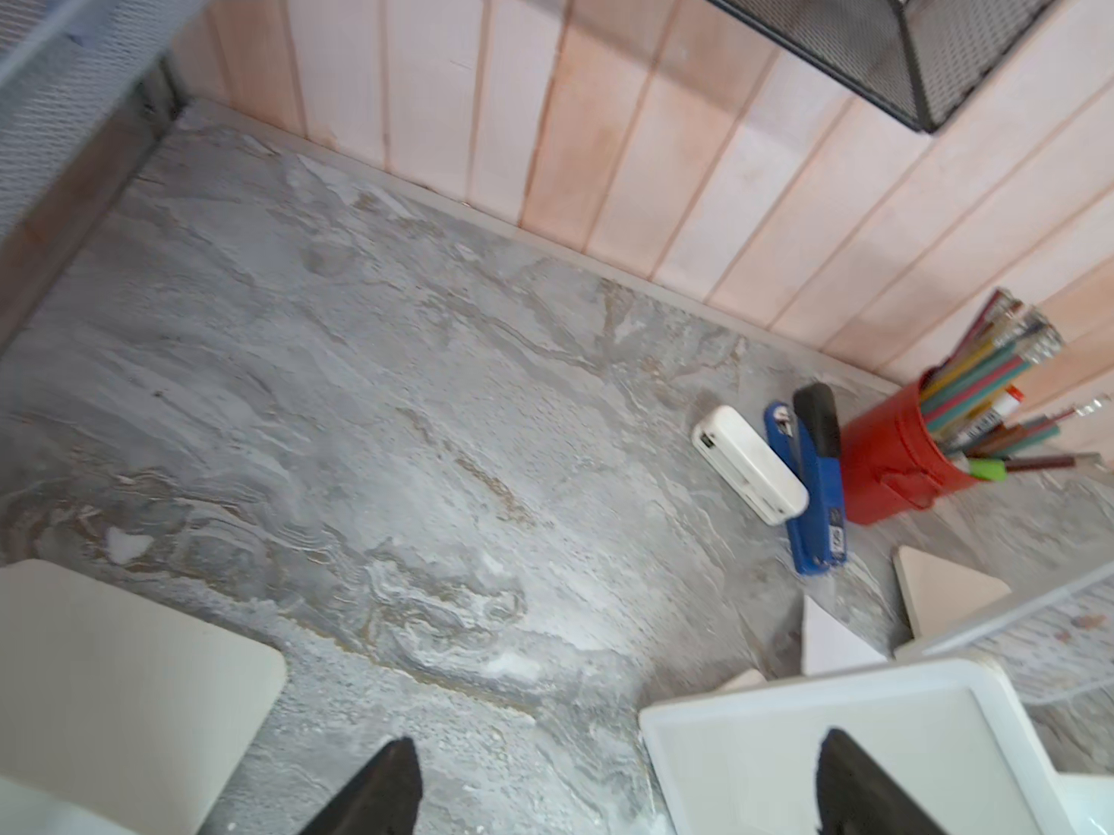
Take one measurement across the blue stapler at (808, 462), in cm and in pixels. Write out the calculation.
True span ≈ 14.1 cm
Opposite edges: (795, 392), (830, 569)
Span in pixels = sqrt((830 - 795)^2 + (569 - 392)^2) = 180 px
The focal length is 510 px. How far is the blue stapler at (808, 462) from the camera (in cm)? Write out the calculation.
Depth = focal length * true span / span in pixels = 510 * 14.1 / 180 = 40.0 cm
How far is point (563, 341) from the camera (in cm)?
42.8
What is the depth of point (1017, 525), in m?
0.550
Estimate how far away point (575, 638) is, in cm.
34.8
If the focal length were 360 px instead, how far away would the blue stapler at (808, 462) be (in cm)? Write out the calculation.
Depth = focal length * true span / span in pixels = 360 * 14.1 / 180 = 28.2 cm
